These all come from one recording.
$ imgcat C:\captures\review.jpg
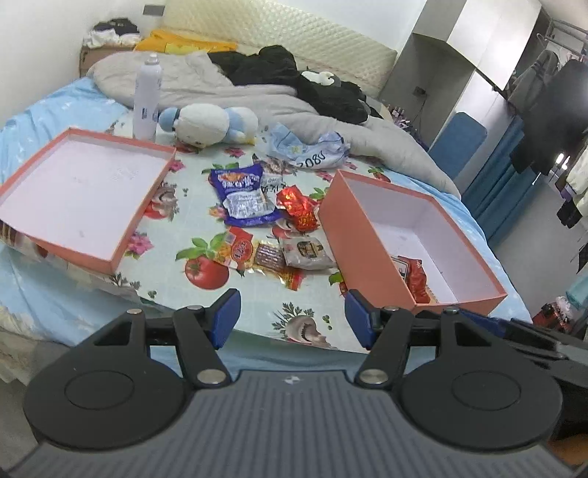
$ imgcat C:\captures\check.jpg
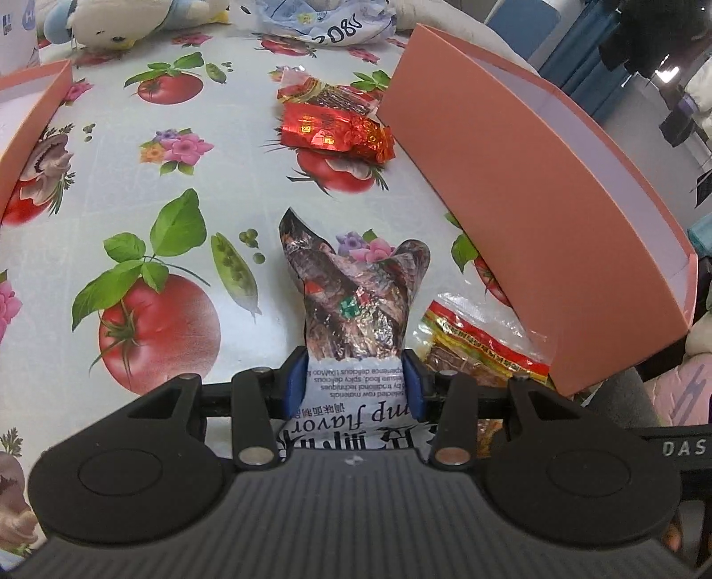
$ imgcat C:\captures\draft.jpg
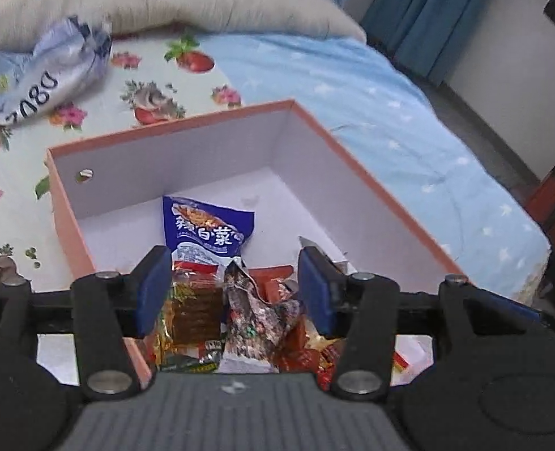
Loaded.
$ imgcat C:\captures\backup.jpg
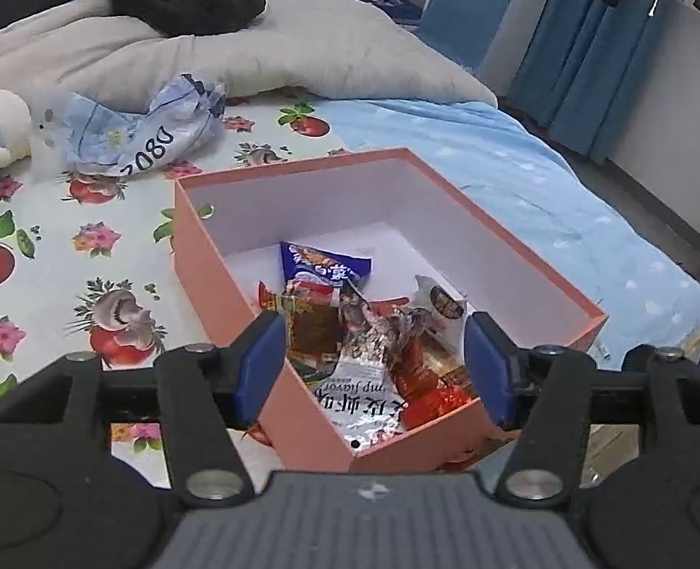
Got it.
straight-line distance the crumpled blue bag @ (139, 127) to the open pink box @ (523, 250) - 497 mm
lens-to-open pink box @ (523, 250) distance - 545 mm
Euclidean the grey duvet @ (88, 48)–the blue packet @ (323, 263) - 529 mm
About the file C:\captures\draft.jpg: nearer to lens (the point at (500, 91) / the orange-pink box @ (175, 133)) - the orange-pink box @ (175, 133)
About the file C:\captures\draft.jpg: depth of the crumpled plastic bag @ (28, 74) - 443 mm
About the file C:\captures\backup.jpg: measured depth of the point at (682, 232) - 2099 mm
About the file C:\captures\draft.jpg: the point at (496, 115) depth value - 2042 mm
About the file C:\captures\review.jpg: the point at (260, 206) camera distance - 514 mm
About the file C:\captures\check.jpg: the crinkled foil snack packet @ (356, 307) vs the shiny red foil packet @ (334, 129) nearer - the crinkled foil snack packet
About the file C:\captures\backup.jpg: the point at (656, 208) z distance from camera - 2182 mm
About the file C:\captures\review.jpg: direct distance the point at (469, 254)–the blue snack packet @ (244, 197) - 498 mm
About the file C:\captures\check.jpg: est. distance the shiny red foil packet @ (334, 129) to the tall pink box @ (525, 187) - 161 mm
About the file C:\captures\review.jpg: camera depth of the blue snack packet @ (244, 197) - 517 mm
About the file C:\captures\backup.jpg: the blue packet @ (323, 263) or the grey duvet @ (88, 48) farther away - the grey duvet
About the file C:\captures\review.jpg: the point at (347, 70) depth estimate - 1814 mm
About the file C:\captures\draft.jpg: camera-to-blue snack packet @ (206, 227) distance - 449 mm
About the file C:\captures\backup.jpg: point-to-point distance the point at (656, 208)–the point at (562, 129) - 587 mm
